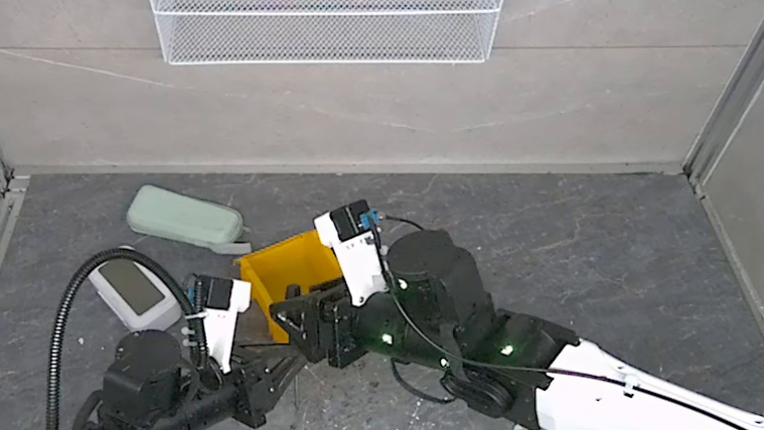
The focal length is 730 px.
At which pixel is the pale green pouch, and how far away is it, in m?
(190, 219), 1.131 m
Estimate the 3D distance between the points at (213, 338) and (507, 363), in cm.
28.8
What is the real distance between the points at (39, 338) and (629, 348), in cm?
82.9
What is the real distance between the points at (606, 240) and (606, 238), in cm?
0.4
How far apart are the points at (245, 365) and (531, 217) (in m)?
0.655
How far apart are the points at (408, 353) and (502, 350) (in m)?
0.094
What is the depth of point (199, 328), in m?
0.689
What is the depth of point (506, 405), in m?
0.569
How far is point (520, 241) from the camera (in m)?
1.147
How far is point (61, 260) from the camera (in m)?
1.118
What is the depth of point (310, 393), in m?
0.976
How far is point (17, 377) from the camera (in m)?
0.994
